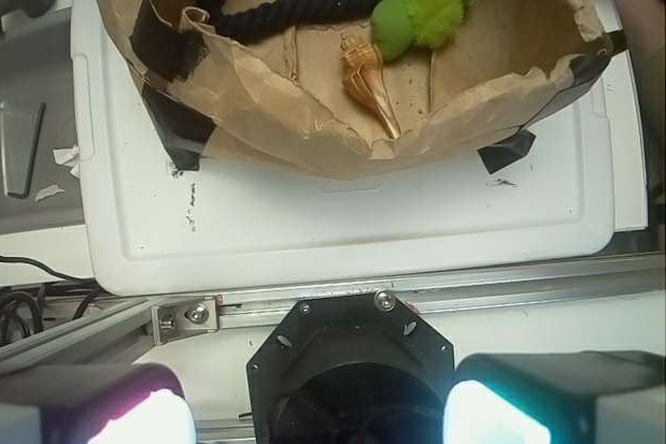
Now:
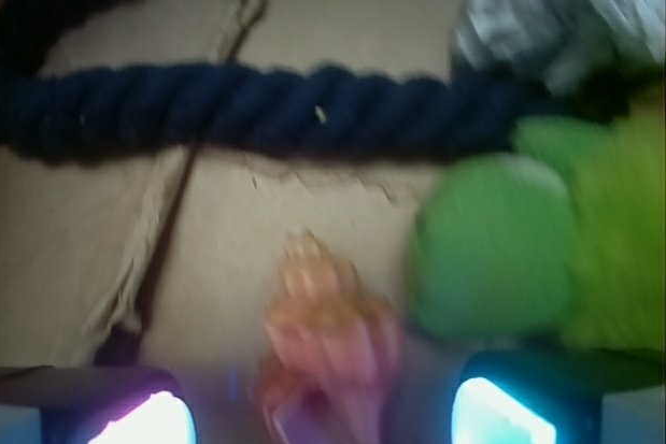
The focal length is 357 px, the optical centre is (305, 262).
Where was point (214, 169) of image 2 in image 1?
[305, 33]
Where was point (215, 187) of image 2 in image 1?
[307, 39]
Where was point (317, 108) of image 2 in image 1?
[339, 3]
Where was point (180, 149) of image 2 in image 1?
[293, 28]
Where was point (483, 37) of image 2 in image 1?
out of view
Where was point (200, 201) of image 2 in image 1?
[303, 45]
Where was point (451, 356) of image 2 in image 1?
[395, 73]
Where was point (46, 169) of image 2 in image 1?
[243, 46]
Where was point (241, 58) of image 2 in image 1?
out of view
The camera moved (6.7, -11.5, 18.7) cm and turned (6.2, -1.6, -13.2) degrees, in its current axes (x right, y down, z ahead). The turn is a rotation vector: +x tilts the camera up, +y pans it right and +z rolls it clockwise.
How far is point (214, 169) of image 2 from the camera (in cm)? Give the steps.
In image 1: (305, 33)
Lens distortion: too large to triangulate
Depth ≈ 9.1 cm
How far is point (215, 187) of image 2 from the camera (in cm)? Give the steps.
In image 1: (307, 39)
Lens distortion: too large to triangulate
Depth ≈ 9.1 cm
